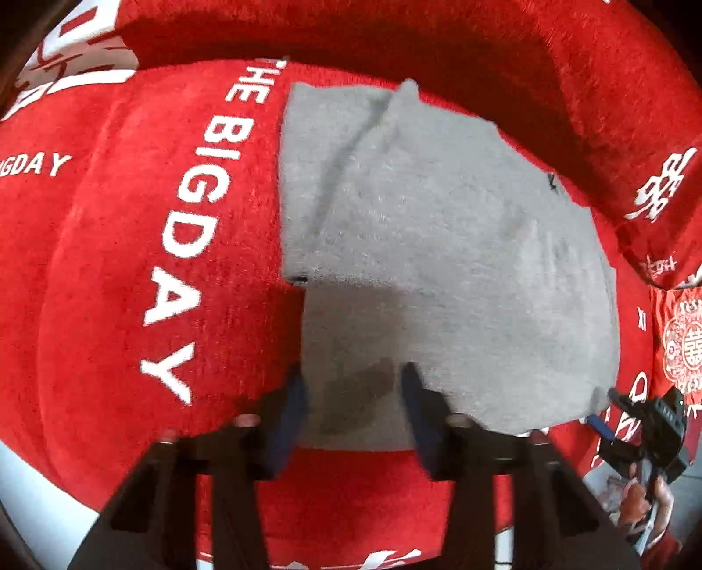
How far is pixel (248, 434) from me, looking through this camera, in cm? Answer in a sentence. The depth is 7.1 centimetres.
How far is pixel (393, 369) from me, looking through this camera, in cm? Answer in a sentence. The depth is 14.2 centimetres.
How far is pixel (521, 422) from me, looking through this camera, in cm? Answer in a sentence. The depth is 15.5 centimetres.
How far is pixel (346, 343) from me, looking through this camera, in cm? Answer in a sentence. The depth is 13.8 centimetres.
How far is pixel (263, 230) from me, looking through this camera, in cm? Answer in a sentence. The depth is 13.8 centimetres.
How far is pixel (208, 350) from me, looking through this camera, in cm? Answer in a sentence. The depth is 12.2 centimetres.
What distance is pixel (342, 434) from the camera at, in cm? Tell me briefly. 13.1 centimetres.
